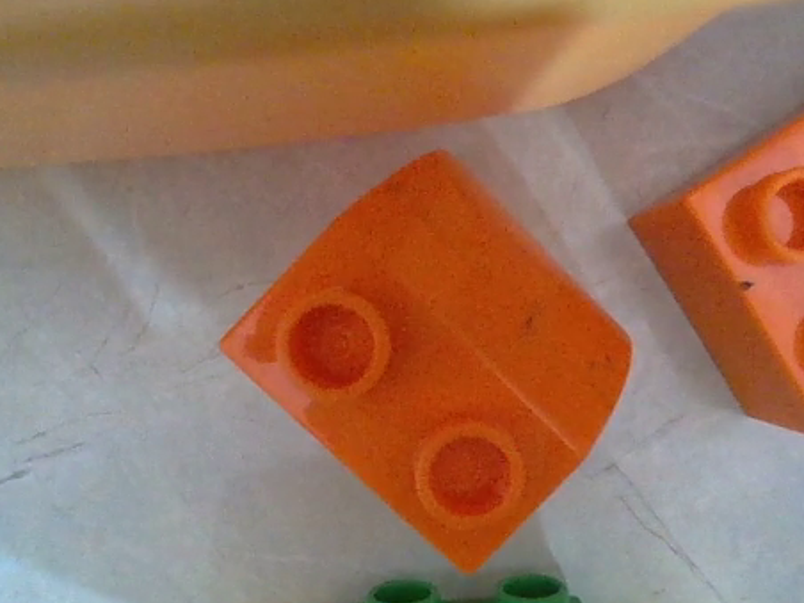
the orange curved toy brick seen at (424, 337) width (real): 31 millimeters
